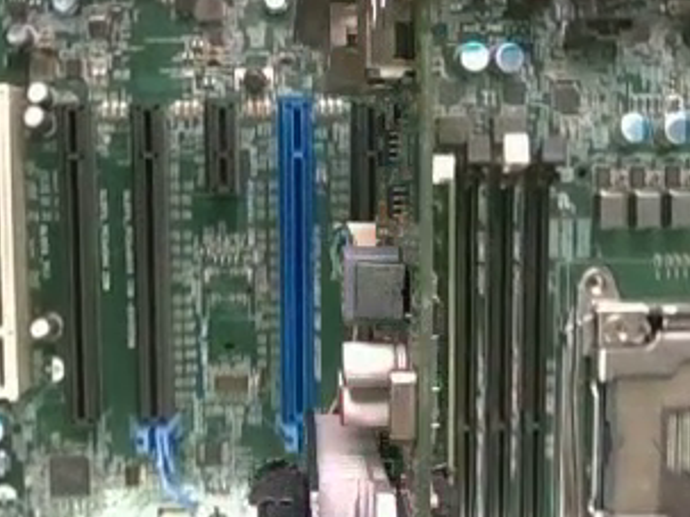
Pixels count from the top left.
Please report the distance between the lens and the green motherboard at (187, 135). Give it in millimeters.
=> ~251 mm
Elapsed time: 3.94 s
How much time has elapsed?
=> The elapsed time is 3.94 s.
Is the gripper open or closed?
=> No gripper is clearly visible
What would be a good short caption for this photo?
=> Close-up of a computer motherboard
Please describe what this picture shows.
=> A slightly blurry close-up shows a green circuit board with black slots, one blue slot, a card standing upright across it and a metal-framed socket at the right.
